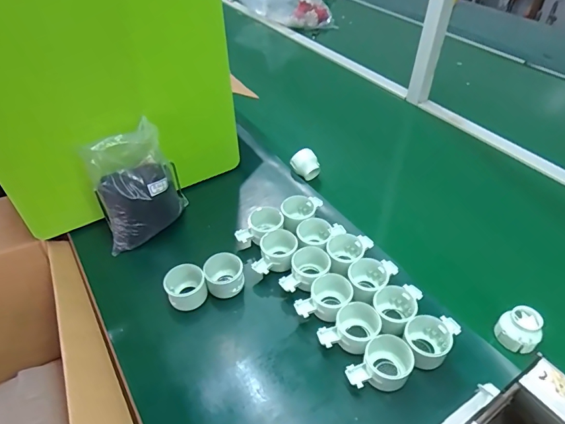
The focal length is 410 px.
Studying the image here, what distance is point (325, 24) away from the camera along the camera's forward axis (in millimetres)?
1447

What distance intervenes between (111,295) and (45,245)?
20.3 cm

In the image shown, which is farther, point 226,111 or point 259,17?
point 259,17

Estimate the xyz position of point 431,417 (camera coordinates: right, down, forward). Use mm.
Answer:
(178, 246, 479)

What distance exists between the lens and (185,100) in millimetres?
678

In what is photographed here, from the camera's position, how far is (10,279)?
0.761m

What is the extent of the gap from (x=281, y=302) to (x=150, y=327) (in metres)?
0.203

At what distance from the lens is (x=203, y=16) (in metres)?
0.558

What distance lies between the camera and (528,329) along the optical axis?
0.540 metres

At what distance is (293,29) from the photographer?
4.797ft

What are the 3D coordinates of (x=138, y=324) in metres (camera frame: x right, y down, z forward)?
(-0.219, 0.172, 0.614)

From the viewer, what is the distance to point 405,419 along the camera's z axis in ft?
1.586

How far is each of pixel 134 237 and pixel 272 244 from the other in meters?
0.239

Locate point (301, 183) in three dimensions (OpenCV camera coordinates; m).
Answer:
(0.038, -0.056, 0.820)

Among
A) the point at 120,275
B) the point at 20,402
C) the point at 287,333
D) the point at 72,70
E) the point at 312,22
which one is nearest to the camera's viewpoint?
the point at 72,70

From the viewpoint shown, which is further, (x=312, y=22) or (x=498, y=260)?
(x=312, y=22)

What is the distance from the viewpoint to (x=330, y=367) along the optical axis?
1.754 ft

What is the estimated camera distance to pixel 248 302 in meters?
0.627

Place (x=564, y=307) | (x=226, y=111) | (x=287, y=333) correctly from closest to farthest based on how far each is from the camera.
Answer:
(x=287, y=333) < (x=226, y=111) < (x=564, y=307)

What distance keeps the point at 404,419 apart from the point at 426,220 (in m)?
0.872

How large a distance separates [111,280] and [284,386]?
0.356 m

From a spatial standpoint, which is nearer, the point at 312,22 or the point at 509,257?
the point at 509,257

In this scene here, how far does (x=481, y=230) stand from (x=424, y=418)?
0.859 metres
